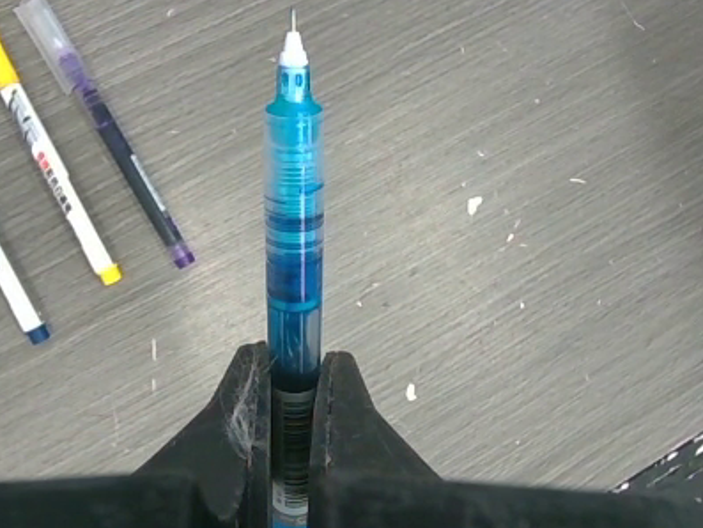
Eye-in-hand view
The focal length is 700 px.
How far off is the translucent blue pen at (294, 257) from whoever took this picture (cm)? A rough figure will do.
11 centimeters.
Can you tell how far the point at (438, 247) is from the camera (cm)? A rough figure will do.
38 centimeters.
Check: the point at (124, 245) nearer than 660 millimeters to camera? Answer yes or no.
Yes.
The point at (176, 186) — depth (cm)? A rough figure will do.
33 centimeters.
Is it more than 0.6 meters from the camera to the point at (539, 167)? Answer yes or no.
No.
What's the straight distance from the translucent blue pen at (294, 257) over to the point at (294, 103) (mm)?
25 millimeters.
